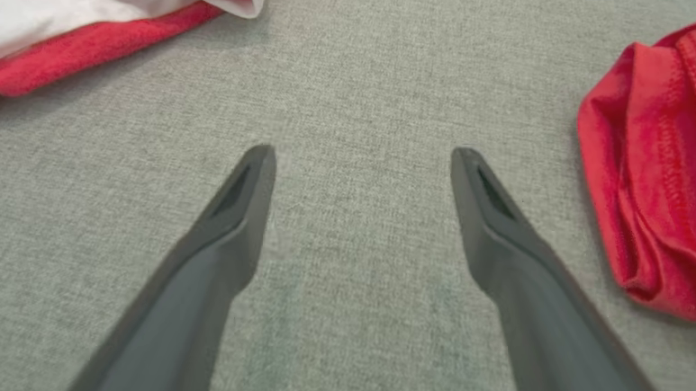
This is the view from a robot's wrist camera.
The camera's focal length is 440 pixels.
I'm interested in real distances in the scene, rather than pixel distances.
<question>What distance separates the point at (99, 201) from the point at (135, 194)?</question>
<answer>1.2 cm.</answer>
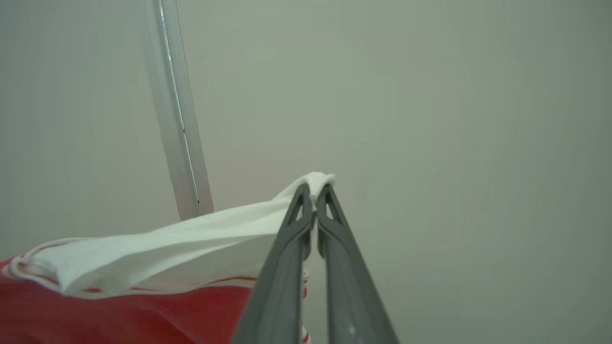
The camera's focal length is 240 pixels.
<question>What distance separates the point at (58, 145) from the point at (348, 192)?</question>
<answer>64.0 cm.</answer>
